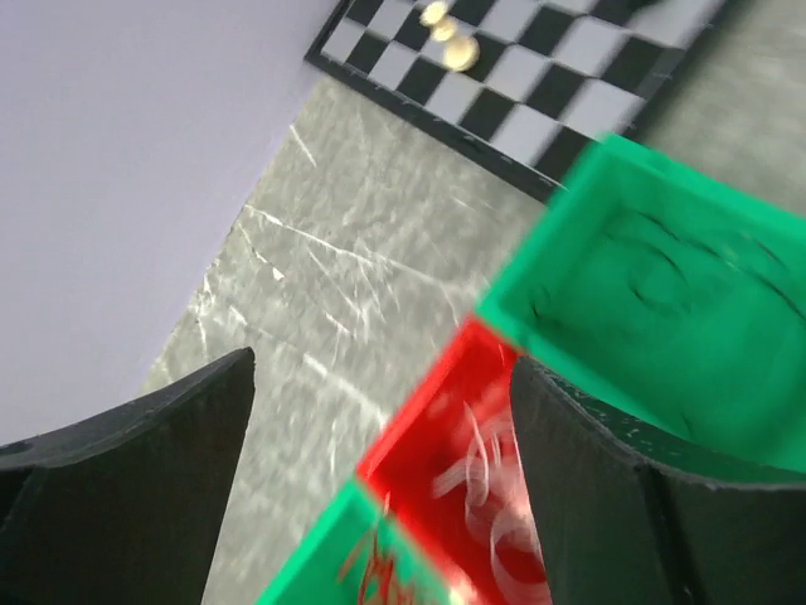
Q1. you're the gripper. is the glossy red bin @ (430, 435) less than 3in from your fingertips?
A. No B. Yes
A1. A

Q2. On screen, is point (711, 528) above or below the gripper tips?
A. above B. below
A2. B

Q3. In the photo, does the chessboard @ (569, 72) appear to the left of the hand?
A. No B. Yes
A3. A

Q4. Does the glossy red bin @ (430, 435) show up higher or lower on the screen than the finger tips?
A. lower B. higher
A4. A

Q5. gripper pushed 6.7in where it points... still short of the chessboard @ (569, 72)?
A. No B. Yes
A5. B

